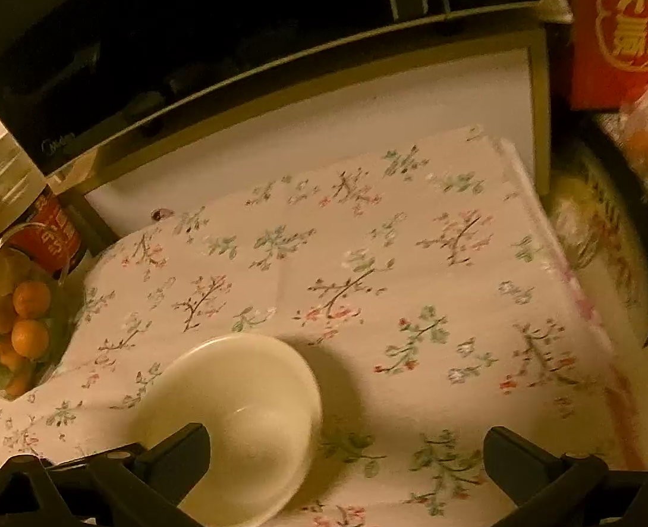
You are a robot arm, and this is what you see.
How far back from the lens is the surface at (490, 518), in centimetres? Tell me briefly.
The surface at (490, 518) sits about 17.7 cm away.
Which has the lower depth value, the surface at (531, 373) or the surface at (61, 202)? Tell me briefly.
The surface at (531, 373) is in front.
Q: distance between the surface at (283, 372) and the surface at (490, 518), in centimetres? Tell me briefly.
Close to 13.5 cm.
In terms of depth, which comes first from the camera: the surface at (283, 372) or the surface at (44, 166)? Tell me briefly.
It's the surface at (283, 372).
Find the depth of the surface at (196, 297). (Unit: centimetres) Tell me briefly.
Maybe 35.3 cm.
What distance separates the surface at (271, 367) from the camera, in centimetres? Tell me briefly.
24.3 cm, roughly.
